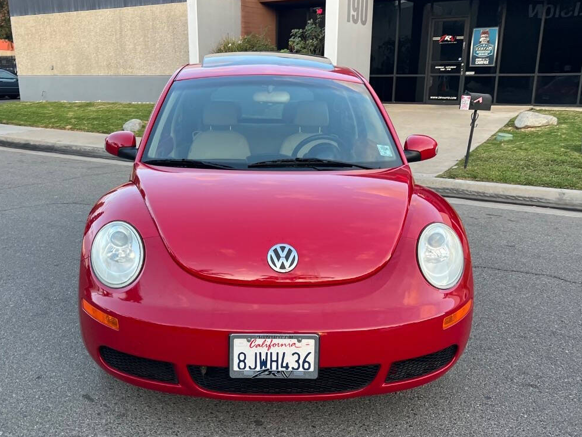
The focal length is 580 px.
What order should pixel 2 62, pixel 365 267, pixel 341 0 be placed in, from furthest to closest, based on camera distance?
pixel 2 62
pixel 341 0
pixel 365 267

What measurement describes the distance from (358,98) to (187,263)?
196 centimetres

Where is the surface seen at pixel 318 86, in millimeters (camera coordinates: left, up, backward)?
(-173, 852, -3828)

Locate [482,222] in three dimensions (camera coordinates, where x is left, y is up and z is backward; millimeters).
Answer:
(-2018, -44, -6269)

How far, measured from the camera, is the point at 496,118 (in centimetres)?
1407

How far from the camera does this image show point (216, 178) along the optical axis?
9.71 ft

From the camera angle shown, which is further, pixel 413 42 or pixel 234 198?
pixel 413 42

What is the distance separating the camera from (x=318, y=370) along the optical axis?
227cm

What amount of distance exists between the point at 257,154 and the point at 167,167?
52 cm

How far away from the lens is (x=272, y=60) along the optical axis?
4.24m

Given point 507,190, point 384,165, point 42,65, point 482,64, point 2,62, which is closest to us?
point 384,165

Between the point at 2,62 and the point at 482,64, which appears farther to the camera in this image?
the point at 2,62

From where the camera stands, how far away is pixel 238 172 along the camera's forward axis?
121 inches

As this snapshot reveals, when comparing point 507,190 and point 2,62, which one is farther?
point 2,62

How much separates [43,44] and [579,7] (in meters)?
17.8

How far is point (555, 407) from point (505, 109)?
14.5 m

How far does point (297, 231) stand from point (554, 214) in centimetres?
513

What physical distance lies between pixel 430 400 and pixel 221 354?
1184 millimetres

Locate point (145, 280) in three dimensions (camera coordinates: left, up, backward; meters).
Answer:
(0.60, -0.25, -2.36)

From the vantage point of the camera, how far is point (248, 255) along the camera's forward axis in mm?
2406

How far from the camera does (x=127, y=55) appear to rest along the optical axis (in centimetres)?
1970

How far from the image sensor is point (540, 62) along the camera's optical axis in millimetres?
17063

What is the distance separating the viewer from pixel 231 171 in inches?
122
